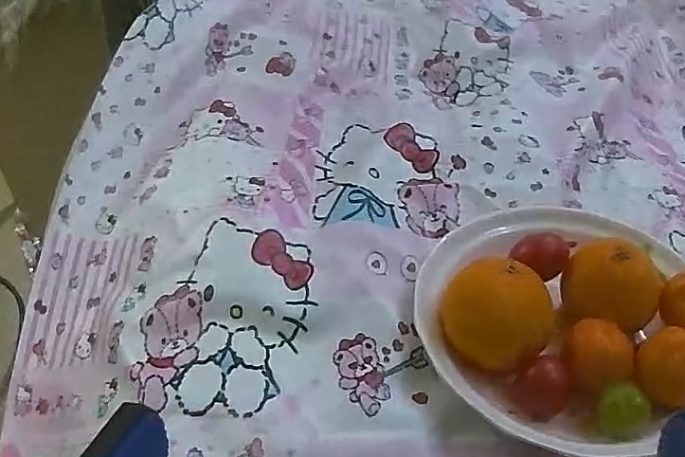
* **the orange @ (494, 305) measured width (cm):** 6
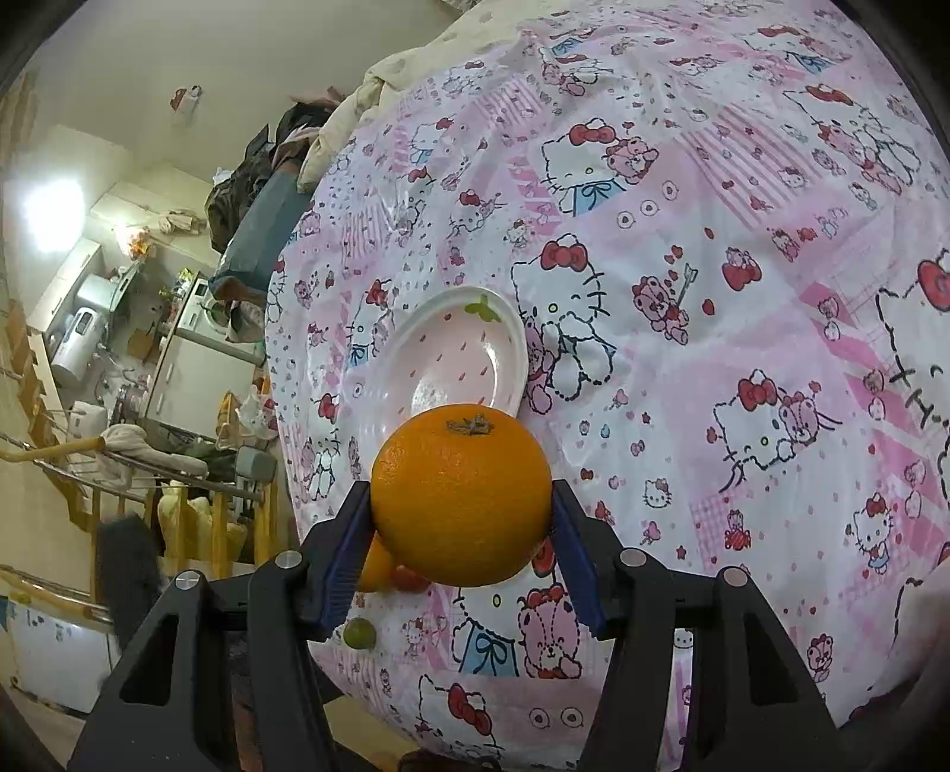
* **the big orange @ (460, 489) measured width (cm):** 5
